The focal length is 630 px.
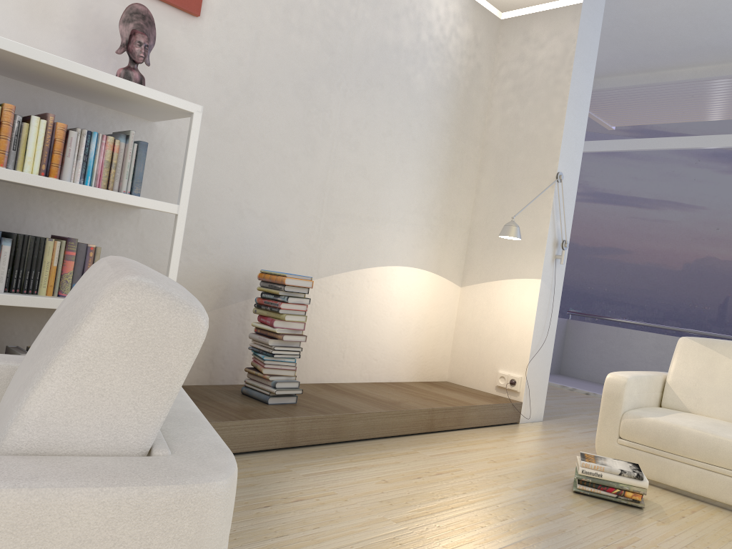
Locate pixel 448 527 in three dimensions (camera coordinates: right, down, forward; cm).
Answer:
(32, 97, 242)

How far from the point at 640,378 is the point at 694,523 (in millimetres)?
1016

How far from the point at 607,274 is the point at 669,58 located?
5061 mm

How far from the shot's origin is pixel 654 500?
10.6 ft

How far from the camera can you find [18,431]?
0.89 meters

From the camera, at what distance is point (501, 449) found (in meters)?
3.82

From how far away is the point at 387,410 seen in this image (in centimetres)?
364

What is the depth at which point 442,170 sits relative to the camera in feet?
16.0

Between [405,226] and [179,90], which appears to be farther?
[405,226]

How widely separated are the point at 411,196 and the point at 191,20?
6.54 ft

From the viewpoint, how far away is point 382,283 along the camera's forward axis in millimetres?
4533

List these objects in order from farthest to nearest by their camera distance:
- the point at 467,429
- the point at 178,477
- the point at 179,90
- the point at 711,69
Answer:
the point at 711,69, the point at 467,429, the point at 179,90, the point at 178,477

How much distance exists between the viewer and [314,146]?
396 cm

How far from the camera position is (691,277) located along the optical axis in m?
10.8

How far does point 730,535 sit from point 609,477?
54 cm

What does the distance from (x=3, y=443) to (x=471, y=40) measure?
4776 mm

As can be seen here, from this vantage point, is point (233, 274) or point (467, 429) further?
point (467, 429)

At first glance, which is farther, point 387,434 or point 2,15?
point 387,434

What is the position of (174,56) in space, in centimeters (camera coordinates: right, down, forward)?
(-98, -112, 325)

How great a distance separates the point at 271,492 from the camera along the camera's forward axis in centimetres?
250

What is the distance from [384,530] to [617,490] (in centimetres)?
138

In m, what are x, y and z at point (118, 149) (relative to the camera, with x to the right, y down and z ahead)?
(-1.05, -0.53, 2.70)

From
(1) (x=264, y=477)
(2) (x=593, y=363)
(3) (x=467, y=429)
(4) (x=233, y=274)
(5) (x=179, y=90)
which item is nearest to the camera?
(1) (x=264, y=477)
